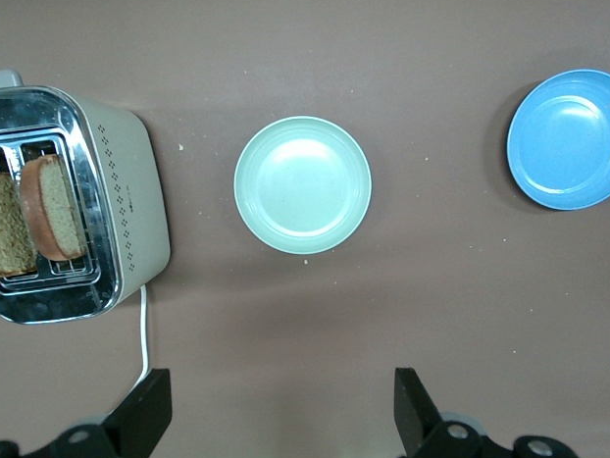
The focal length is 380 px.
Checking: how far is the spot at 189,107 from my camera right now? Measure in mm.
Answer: 554 mm.
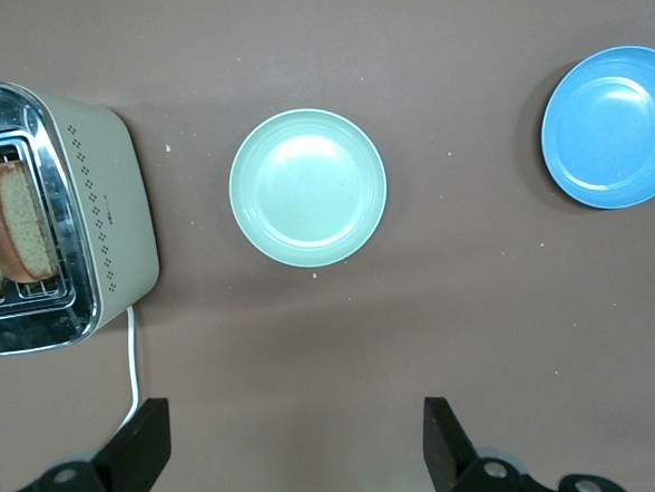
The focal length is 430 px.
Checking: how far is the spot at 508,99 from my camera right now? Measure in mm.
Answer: 551 mm.
